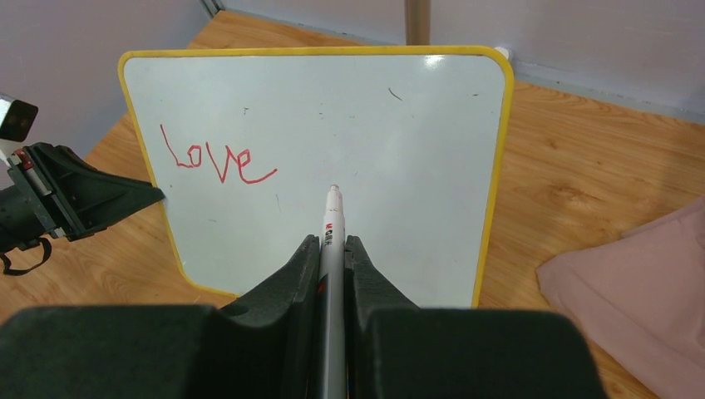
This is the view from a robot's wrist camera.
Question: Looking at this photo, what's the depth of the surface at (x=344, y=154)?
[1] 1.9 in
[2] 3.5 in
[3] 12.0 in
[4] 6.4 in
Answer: [3] 12.0 in

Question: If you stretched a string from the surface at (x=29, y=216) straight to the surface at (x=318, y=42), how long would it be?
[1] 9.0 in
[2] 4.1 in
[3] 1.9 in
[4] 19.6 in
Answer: [4] 19.6 in

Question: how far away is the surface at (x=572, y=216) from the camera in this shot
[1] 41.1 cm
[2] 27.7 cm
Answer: [1] 41.1 cm

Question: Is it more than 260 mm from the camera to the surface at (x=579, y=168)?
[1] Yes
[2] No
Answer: [1] Yes

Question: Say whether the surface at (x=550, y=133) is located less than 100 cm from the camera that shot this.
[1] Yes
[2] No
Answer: [1] Yes

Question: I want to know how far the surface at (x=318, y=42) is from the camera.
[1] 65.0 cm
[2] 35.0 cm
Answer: [1] 65.0 cm

